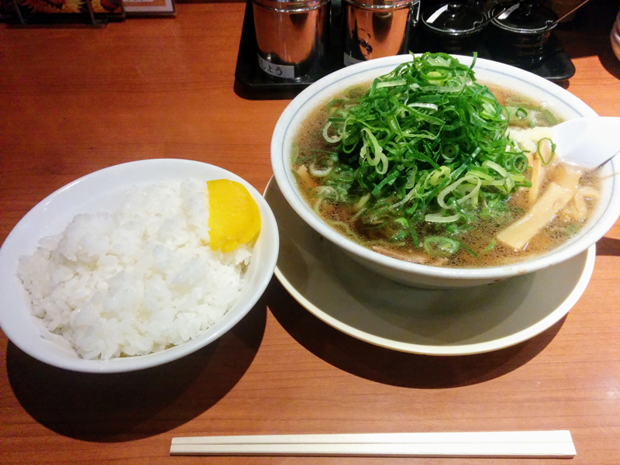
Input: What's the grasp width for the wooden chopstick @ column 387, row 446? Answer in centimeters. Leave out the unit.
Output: 1.1
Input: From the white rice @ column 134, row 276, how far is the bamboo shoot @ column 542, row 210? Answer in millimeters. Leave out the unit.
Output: 237
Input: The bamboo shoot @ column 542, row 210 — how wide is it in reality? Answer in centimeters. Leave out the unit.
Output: 1.4
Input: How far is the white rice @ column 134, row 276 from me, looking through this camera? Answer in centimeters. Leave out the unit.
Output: 28.8
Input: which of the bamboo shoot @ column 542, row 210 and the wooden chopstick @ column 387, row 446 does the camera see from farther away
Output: bamboo shoot
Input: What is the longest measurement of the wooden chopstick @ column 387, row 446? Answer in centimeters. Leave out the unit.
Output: 20.2
